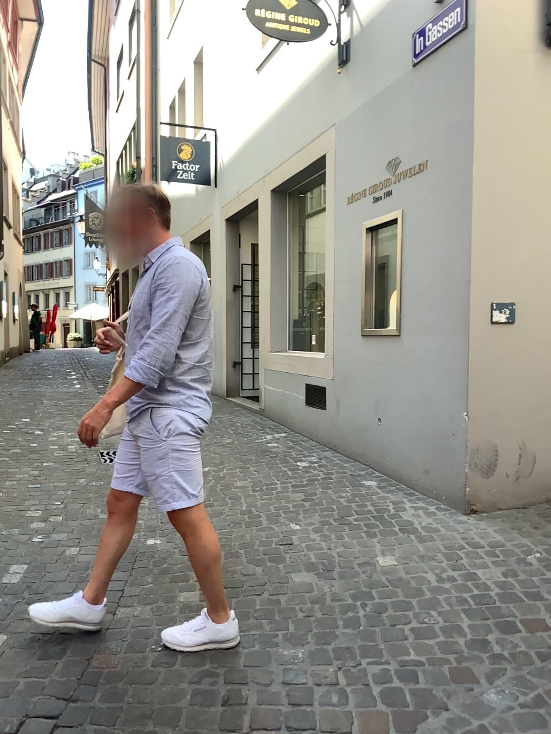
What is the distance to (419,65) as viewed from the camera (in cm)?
385

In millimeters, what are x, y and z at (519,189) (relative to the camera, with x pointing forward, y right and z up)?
(3467, 1381, 1000)

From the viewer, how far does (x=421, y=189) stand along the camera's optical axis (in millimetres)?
3846

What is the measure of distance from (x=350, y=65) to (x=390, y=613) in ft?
13.3

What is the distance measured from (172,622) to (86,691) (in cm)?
47

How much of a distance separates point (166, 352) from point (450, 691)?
145 centimetres

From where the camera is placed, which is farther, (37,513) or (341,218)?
(341,218)

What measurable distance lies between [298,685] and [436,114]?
3.21 meters

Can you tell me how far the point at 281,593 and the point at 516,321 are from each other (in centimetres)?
203

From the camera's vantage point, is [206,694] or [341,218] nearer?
[206,694]

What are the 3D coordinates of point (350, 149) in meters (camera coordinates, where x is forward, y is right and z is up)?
(4.75, 0.57, 1.68)

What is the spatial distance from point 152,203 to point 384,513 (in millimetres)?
2270

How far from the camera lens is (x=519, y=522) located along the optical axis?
336 centimetres

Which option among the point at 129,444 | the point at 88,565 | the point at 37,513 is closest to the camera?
the point at 129,444

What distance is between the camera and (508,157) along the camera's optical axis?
3.45m

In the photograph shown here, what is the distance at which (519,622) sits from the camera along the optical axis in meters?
2.37

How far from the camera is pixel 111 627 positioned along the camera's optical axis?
239cm

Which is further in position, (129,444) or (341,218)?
(341,218)

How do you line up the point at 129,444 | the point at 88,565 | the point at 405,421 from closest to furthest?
the point at 129,444
the point at 88,565
the point at 405,421

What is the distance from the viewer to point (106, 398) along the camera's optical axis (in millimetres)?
2020

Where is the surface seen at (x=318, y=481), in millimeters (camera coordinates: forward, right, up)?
(4246, 292, -814)

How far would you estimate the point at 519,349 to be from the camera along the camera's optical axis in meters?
3.51

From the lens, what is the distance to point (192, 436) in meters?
2.15
